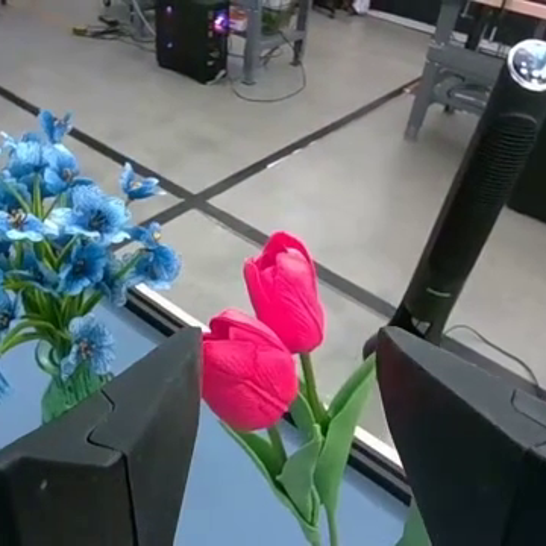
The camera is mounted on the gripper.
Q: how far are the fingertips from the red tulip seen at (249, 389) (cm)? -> Approx. 5.0 centimeters.
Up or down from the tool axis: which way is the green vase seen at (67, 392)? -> Down.
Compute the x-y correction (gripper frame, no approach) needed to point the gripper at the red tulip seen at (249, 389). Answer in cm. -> 1.2 centimeters to the left, then 3.4 centimeters down.
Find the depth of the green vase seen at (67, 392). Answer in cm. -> Approx. 39.0 centimeters.
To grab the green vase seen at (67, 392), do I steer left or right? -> Left.
